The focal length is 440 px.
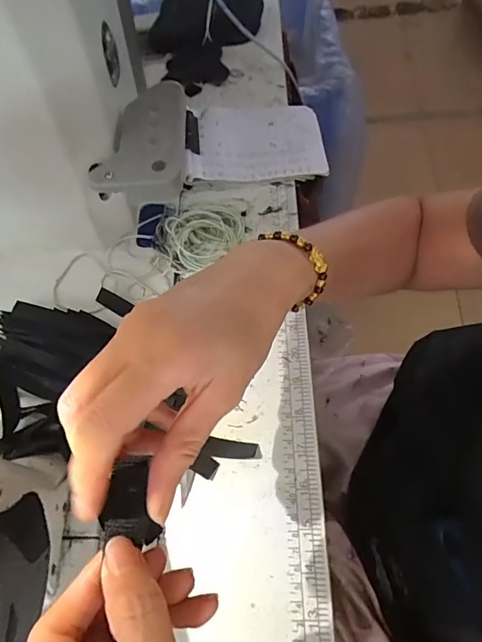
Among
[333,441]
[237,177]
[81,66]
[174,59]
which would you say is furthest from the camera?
[174,59]

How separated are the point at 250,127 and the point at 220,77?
4.55 inches

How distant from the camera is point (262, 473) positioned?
0.320m

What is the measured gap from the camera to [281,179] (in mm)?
436

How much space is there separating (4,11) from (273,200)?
0.835 feet

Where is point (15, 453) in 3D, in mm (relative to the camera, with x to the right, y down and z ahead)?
(-162, 95, 315)

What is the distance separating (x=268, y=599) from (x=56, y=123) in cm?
34.7

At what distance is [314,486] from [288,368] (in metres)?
0.091

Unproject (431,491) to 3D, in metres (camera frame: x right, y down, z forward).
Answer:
(0.149, 0.134, 0.345)

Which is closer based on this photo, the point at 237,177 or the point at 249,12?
the point at 237,177

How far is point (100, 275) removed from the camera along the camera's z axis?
1.313ft

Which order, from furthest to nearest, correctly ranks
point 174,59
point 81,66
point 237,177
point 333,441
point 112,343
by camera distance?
1. point 174,59
2. point 333,441
3. point 237,177
4. point 81,66
5. point 112,343

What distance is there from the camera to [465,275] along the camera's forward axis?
32.8 centimetres

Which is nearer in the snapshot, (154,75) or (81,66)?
(81,66)

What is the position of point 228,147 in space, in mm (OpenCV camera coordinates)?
(-13, -177, 450)

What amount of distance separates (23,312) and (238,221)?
20.6 cm

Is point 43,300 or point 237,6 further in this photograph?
point 237,6

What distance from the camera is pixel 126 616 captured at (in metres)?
0.145

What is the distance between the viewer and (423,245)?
330mm

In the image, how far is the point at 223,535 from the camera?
30.4cm

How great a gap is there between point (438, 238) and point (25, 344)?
328 millimetres

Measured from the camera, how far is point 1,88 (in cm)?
27.9

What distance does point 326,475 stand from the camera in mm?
518
